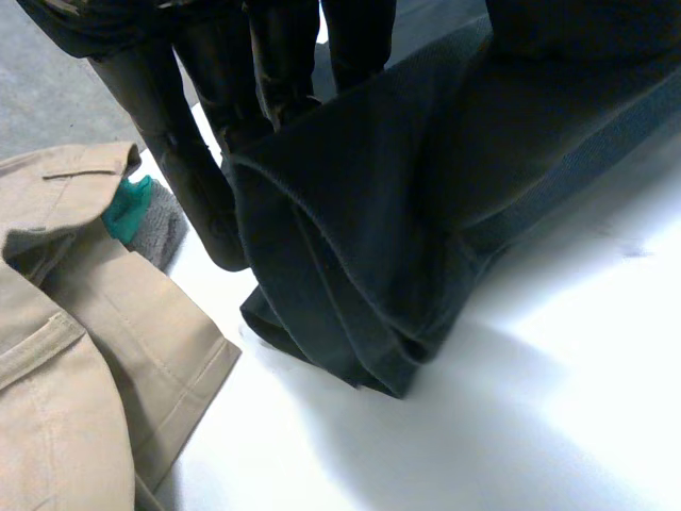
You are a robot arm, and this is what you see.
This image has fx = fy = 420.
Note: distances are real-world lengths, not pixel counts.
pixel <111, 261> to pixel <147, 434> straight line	113 millimetres
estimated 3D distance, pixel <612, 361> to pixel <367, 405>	92 millimetres
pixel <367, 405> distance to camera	173 millimetres
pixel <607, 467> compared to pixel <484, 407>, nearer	pixel <607, 467>
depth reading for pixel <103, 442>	164 millimetres
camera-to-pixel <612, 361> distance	145 millimetres
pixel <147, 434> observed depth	191 millimetres
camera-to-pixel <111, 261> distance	253 millimetres
